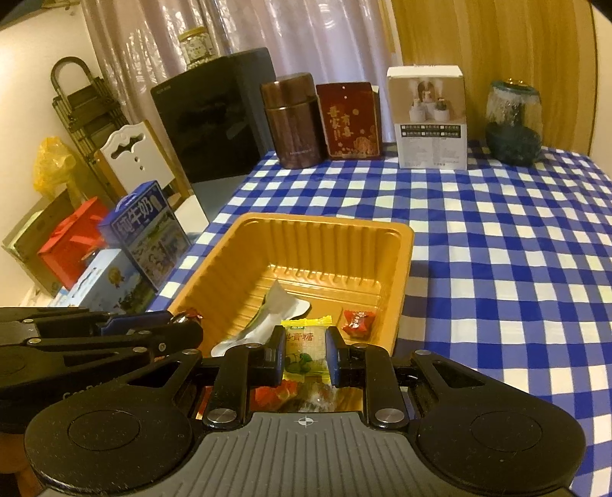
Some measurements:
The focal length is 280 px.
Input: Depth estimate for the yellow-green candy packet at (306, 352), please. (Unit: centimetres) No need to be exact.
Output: about 13 cm
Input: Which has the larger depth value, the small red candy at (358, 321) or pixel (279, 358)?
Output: the small red candy at (358, 321)
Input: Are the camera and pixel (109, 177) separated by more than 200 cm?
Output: no
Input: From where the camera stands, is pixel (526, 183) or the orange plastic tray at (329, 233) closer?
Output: the orange plastic tray at (329, 233)
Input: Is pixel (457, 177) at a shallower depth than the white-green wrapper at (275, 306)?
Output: no
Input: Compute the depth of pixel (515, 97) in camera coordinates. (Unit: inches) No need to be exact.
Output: about 14 in
